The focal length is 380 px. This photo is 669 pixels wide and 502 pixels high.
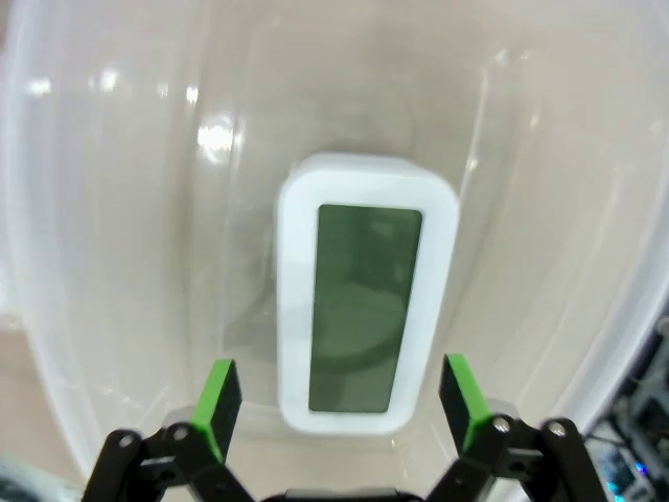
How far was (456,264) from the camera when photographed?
20.1 cm

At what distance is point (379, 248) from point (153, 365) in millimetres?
182

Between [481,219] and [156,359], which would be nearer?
[481,219]

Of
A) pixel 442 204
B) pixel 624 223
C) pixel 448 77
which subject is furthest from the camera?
pixel 624 223

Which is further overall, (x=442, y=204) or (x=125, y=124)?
(x=125, y=124)

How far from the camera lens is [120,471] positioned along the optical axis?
84 mm

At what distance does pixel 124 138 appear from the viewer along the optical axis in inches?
6.74

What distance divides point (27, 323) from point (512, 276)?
34.1 cm

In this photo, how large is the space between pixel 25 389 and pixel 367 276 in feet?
1.10

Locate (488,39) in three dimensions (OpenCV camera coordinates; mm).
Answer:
(74, -106, 151)

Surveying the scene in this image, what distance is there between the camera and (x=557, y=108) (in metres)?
0.16

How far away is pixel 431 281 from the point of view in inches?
5.94

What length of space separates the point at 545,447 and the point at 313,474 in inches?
9.35

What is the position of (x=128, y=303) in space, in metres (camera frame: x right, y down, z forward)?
(-0.129, 0.028, 0.212)

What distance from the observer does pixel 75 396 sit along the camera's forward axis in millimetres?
251

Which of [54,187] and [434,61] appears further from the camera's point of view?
[54,187]

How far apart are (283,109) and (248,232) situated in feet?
0.22

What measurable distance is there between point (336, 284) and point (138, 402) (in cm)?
20.4

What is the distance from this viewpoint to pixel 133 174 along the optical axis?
17.9cm

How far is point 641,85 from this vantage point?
0.505 feet

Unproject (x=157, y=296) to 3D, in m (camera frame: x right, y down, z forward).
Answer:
(-0.106, 0.022, 0.209)

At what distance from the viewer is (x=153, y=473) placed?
94 millimetres

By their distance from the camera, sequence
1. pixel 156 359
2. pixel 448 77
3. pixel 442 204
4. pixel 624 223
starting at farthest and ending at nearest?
pixel 156 359, pixel 624 223, pixel 448 77, pixel 442 204
